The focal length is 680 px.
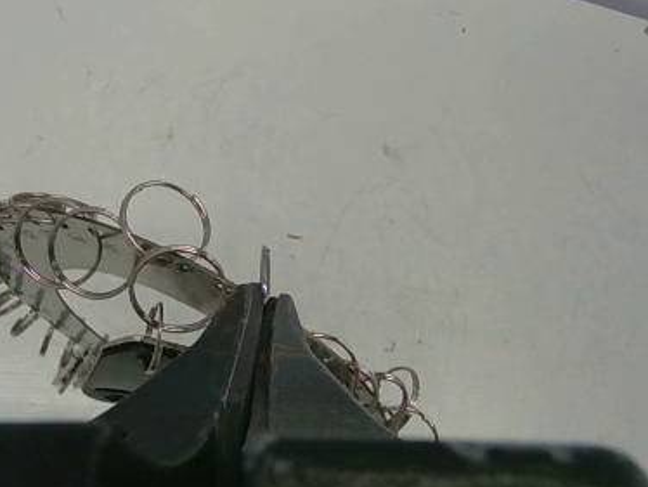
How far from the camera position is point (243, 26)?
58.5 cm

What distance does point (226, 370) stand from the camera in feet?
0.319

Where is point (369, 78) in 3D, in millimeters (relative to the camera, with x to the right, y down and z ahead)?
(41, -149, 618)

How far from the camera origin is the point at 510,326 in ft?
1.894

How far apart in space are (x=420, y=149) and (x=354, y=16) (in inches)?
5.75

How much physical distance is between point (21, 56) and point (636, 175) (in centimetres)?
59.1

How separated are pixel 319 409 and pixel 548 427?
20.44 inches

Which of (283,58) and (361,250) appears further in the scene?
(283,58)

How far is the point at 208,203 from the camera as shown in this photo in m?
0.512

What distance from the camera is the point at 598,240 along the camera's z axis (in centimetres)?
65.5

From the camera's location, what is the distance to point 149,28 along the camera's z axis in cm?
54.8

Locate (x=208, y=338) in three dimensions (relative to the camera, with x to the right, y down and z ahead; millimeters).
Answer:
(-19, 16, 112)

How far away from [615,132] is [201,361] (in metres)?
0.711

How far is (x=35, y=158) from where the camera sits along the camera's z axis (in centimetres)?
47.1

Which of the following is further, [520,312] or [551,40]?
[551,40]

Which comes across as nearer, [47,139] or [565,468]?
[565,468]

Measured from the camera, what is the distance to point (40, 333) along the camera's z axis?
1.418ft

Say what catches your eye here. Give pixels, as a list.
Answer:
- keyring [80,262]
